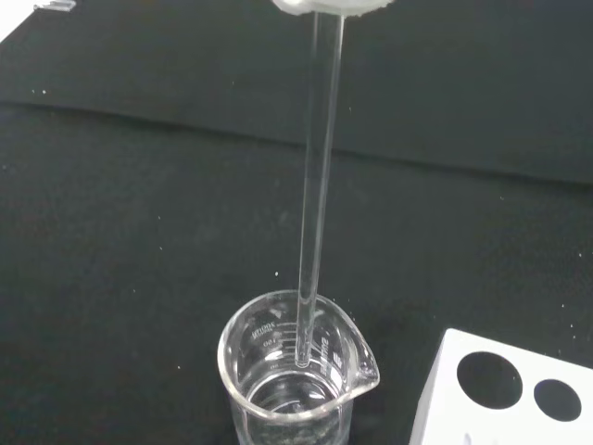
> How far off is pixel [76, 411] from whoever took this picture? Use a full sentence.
Pixel [76, 411] appears at a camera distance of 13.6 inches.
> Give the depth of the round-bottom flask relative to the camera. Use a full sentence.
I don't see the round-bottom flask anywhere in the frame.
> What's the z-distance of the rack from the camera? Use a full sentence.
As far as I can tell, the rack is 10.6 inches from the camera.
